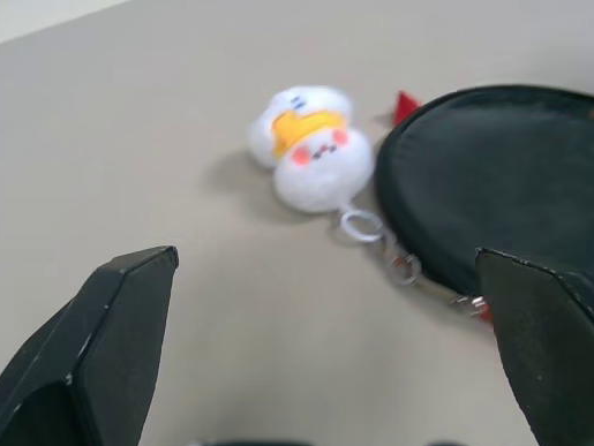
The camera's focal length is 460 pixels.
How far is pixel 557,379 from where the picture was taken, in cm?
7.4 centimetres

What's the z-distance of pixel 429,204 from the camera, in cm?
21.3 centimetres

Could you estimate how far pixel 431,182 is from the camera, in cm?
22.3 centimetres

